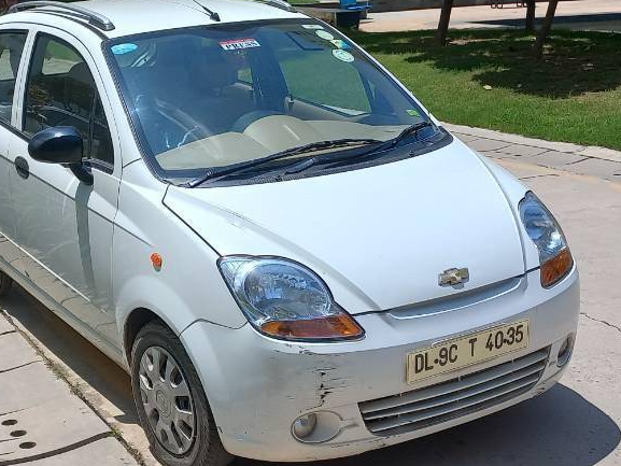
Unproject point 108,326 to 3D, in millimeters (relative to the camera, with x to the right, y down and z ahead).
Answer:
(-877, 406, 4658)

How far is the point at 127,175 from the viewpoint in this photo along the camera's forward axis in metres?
4.50

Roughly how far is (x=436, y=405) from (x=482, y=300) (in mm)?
419

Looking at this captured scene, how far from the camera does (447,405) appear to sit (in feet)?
13.3

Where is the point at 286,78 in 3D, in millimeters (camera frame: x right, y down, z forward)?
(-116, -745, 5224)

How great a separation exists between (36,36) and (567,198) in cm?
462

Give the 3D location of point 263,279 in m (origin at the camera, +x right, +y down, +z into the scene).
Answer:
(-0.17, 0.17, 3.88)

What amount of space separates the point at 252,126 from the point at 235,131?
0.09 meters

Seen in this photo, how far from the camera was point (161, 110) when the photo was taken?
475 centimetres

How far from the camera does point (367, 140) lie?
4.87 meters

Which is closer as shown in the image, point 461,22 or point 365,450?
point 365,450

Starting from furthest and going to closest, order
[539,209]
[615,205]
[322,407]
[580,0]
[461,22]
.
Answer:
1. [580,0]
2. [461,22]
3. [615,205]
4. [539,209]
5. [322,407]

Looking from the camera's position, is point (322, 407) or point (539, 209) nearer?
point (322, 407)

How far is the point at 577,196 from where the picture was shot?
8.61 meters

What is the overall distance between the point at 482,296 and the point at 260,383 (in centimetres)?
90

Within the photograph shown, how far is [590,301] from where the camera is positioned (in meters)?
6.23

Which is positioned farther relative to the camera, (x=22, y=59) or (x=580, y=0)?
(x=580, y=0)

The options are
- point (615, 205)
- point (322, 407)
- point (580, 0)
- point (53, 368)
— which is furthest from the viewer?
point (580, 0)

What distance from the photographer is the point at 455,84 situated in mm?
14195

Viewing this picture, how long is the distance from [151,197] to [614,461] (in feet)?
6.97

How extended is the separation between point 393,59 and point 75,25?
12240 millimetres

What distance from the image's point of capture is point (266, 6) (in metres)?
5.64

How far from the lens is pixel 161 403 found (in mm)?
4289
